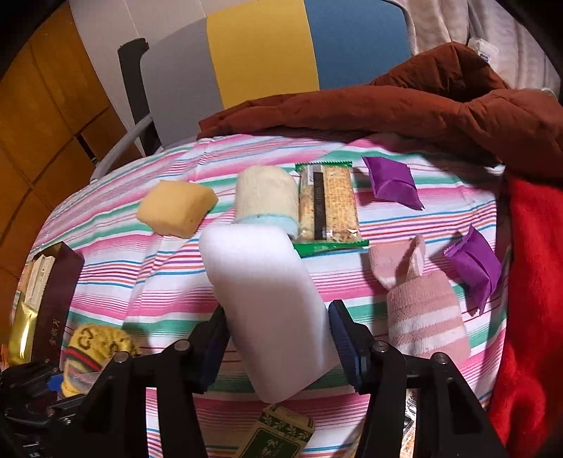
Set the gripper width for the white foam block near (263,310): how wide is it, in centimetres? 5.0 centimetres
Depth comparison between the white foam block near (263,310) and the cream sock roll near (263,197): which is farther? The cream sock roll
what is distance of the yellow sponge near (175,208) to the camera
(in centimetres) 18.4 centimetres
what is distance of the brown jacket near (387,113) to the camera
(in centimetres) 18.2 centimetres
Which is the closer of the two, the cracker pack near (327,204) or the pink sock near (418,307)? The pink sock
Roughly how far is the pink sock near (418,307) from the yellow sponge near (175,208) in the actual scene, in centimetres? 20.7 centimetres
